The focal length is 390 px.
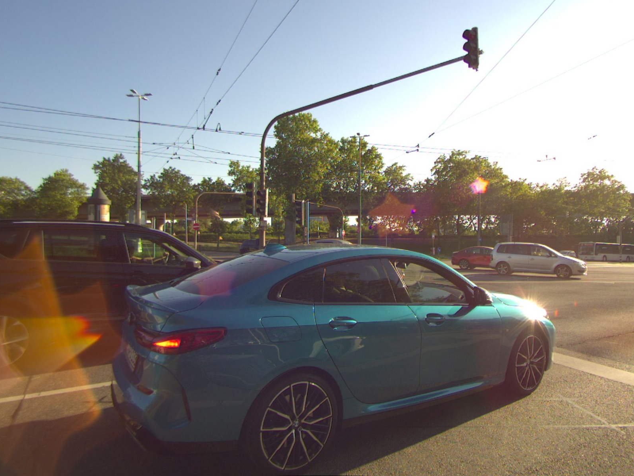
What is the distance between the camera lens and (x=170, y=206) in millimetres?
76960

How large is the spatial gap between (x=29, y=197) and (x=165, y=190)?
92.5ft

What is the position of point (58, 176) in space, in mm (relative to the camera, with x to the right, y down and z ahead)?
(-48151, -11004, 73863)

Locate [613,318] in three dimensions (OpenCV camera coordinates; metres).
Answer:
(5.95, 1.55, 7.70)

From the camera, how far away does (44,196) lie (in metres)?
74.4

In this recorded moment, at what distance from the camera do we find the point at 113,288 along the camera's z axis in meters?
4.82

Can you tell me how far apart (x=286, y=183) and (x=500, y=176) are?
38924 mm

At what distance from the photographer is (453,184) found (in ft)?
223

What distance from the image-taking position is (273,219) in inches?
2767

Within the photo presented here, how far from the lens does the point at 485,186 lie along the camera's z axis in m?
65.7

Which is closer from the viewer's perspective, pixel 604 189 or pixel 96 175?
pixel 96 175

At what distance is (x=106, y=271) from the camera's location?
189 inches

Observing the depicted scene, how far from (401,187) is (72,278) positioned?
7664 centimetres

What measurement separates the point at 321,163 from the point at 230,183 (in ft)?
49.0

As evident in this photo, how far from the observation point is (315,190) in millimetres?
63255

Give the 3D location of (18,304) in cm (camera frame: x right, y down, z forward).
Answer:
(-347, 74, 461)

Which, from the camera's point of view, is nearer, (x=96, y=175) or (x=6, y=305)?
(x=6, y=305)

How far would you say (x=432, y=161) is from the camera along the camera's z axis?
73847 mm

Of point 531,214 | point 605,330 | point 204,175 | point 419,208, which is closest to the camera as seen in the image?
point 605,330

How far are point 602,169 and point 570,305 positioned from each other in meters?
87.1

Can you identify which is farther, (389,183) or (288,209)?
(389,183)

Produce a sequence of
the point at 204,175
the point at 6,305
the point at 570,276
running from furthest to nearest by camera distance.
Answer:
the point at 204,175
the point at 570,276
the point at 6,305

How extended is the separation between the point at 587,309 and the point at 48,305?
10.1 meters
